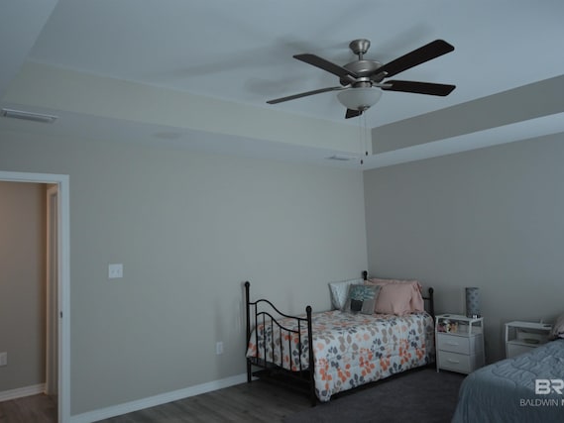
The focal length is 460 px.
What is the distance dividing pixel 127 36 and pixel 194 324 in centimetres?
263

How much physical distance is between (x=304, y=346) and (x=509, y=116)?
101 inches

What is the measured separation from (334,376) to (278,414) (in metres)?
0.58

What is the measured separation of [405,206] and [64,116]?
148 inches

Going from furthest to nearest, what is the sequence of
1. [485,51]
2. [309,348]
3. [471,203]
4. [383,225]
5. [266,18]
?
1. [383,225]
2. [471,203]
3. [309,348]
4. [485,51]
5. [266,18]

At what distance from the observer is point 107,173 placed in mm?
3905

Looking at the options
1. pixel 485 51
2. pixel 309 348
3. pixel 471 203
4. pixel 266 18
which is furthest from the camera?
pixel 471 203

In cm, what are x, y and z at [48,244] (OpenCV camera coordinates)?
(-232, 32, 459)

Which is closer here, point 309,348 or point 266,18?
point 266,18

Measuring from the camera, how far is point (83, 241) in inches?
147

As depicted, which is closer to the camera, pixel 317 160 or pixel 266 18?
pixel 266 18

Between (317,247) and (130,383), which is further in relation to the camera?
(317,247)

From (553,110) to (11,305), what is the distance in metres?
5.07

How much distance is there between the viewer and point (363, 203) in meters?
5.90

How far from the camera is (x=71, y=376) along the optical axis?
360cm

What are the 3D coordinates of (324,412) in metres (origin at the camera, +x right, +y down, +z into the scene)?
(0.34, 1.60, 3.67)

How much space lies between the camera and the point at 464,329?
464cm

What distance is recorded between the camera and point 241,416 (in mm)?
3672

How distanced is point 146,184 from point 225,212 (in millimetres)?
841

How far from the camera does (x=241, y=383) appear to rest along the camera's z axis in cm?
452

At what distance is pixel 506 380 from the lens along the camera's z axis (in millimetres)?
2760

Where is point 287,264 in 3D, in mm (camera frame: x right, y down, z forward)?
(65, 572, 5031)

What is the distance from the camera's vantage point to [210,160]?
14.8 ft
